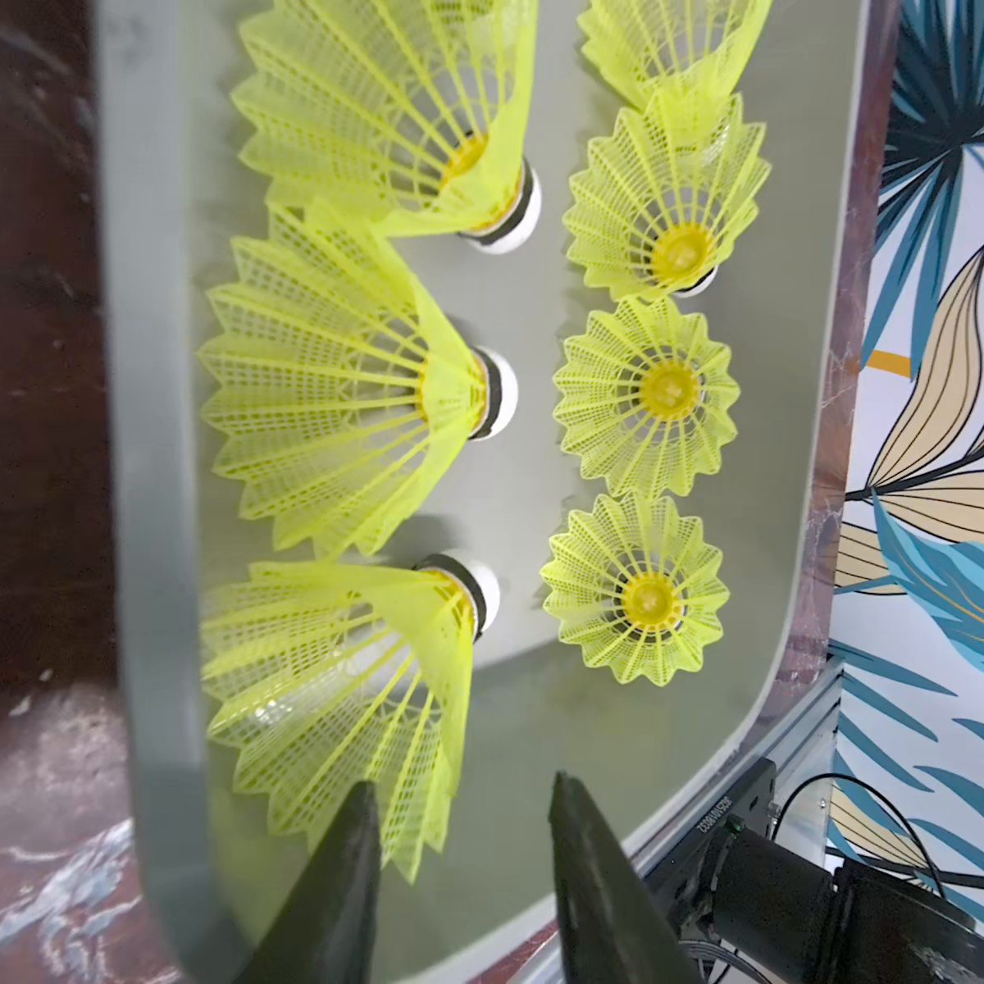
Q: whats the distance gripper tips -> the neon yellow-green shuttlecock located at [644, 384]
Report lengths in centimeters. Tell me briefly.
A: The neon yellow-green shuttlecock located at [644, 384] sits 16.8 centimeters from the gripper's fingertips.
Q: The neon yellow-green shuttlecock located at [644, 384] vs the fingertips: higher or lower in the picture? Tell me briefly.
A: The neon yellow-green shuttlecock located at [644, 384] is higher in the picture.
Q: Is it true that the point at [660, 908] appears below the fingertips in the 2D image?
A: Yes.
